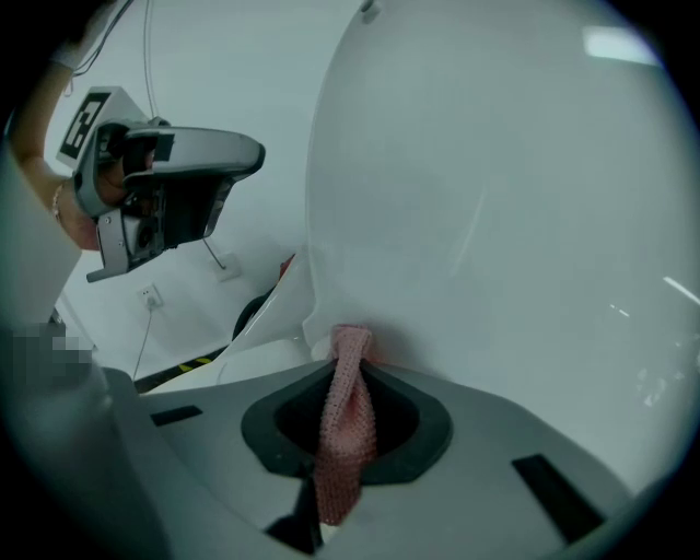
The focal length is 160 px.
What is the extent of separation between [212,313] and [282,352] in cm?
62.9

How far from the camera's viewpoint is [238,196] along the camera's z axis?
18.81 inches

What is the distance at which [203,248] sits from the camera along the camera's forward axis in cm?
46.9

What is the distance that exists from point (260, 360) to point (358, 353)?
0.106 metres

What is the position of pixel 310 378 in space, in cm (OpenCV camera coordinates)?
(-2.1, 5.2, 7.9)

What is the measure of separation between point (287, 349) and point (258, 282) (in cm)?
55.2

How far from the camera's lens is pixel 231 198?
0.467 meters

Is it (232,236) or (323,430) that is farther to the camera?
(232,236)

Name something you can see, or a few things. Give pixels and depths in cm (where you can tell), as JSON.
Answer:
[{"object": "lid", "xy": [491, 197]}, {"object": "cloth", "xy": [345, 427], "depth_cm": 7.5}]

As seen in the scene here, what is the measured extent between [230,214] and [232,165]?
53.9 centimetres

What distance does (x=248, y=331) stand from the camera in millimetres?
172

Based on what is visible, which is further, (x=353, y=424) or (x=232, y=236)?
(x=232, y=236)

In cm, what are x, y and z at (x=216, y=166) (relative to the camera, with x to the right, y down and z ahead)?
(-9.2, -7.8, 8.2)

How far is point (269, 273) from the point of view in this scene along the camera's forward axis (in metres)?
0.622

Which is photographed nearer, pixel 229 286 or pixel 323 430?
pixel 323 430

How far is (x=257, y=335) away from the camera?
0.169 metres

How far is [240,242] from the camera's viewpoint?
1.739ft

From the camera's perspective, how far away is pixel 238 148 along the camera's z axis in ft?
0.277
